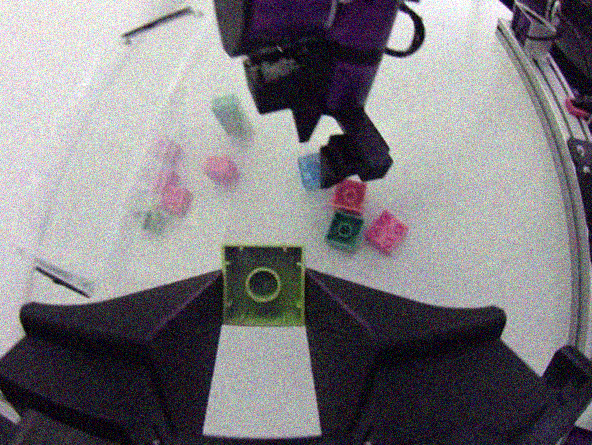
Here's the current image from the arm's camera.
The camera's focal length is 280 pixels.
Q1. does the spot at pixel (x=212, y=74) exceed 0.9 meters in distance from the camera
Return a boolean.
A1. false

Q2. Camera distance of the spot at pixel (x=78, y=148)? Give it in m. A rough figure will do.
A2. 0.24 meters

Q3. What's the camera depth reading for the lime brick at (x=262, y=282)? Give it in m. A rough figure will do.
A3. 0.11 meters

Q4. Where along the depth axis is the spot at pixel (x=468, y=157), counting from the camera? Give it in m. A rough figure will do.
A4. 0.28 meters

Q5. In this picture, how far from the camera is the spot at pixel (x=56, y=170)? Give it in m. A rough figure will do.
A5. 0.43 meters

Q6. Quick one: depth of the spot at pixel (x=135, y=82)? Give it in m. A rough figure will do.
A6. 0.30 meters

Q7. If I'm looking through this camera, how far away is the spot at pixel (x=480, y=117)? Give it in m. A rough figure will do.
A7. 0.30 meters

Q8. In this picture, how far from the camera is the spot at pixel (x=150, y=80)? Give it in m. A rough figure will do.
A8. 0.30 meters

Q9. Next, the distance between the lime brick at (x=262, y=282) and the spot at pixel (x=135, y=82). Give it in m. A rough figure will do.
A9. 0.35 meters

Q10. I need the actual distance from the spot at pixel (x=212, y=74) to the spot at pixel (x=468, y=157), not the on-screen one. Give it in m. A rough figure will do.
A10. 0.42 meters

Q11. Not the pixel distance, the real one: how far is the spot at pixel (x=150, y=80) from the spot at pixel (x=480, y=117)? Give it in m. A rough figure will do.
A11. 0.45 meters

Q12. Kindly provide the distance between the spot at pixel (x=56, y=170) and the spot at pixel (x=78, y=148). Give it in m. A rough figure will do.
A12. 0.34 meters

